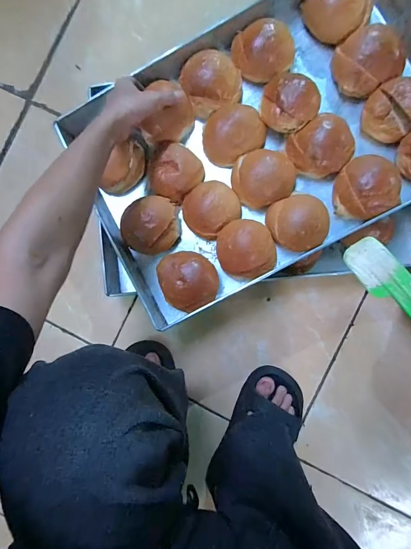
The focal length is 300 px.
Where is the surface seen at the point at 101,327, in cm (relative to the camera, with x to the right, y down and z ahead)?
(-21.5, 11.0, 62.0)

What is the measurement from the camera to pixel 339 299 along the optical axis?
57.7 cm

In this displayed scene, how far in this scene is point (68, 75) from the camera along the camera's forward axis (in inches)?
25.23

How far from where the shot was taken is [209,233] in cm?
51.8

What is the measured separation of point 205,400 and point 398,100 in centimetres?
62.6

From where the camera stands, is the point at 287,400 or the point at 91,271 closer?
the point at 287,400

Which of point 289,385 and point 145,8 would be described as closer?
point 289,385

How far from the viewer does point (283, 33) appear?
1.643ft

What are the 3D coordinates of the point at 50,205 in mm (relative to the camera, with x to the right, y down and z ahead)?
(-154, -68, 298)

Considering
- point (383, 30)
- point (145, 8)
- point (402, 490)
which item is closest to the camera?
point (383, 30)

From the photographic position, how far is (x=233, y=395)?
0.59 metres

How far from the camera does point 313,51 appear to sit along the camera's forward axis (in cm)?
53.6

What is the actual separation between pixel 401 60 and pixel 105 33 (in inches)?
22.84

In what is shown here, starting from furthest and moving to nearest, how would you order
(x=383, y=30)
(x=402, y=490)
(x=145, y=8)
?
1. (x=145, y=8)
2. (x=402, y=490)
3. (x=383, y=30)

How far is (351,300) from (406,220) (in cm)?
18.6

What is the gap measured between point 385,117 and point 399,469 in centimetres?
63.8

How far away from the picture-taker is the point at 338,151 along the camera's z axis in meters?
0.49

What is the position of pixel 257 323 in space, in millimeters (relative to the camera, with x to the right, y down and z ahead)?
(103, 97, 589)

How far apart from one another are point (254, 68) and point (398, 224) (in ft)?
1.29

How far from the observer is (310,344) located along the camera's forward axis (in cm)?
58.3

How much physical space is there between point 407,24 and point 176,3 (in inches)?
17.37

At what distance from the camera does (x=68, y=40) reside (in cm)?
64.5
